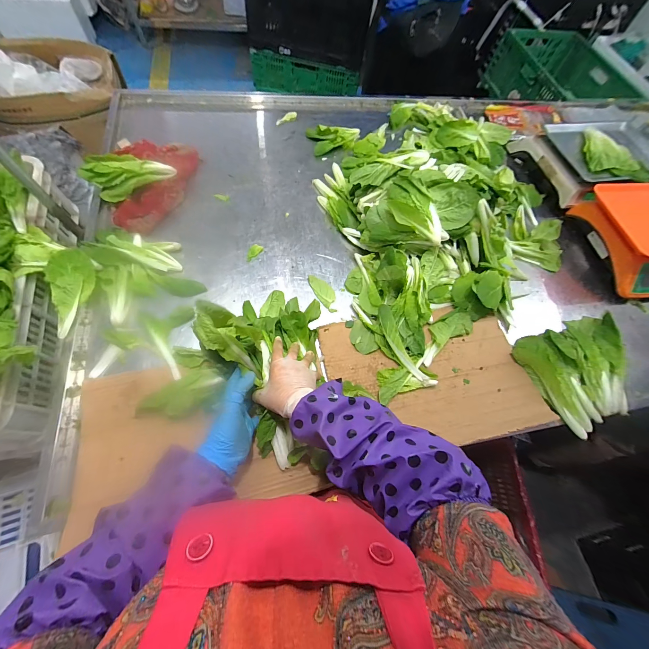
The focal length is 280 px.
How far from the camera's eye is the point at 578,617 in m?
0.962

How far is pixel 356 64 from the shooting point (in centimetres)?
133.6

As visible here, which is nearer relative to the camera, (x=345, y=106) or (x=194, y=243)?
(x=194, y=243)

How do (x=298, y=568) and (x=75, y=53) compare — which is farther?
(x=75, y=53)

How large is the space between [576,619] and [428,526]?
1.332 meters

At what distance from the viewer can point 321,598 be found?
19.4 centimetres

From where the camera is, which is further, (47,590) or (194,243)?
(194,243)

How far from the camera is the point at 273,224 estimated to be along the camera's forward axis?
0.713m

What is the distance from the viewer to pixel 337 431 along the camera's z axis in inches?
13.64

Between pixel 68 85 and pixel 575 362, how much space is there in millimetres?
2166

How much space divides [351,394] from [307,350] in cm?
12.2

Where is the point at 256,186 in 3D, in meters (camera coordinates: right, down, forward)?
(-0.180, -0.366, 0.752)

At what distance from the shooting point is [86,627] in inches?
9.36

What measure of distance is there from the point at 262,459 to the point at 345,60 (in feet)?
5.681

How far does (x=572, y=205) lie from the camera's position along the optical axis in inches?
29.79

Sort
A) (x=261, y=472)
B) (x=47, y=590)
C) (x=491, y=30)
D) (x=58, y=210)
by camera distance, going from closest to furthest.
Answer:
(x=47, y=590) → (x=261, y=472) → (x=58, y=210) → (x=491, y=30)

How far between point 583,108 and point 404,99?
62.7cm

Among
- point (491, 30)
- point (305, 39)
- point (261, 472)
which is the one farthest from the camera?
point (491, 30)

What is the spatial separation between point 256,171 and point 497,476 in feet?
4.424

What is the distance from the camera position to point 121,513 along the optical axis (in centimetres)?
31.1

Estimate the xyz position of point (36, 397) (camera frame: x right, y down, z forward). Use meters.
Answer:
(-0.520, 0.133, 0.512)

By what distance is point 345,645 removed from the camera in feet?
0.529

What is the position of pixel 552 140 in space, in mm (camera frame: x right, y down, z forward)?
(627, -506, 780)
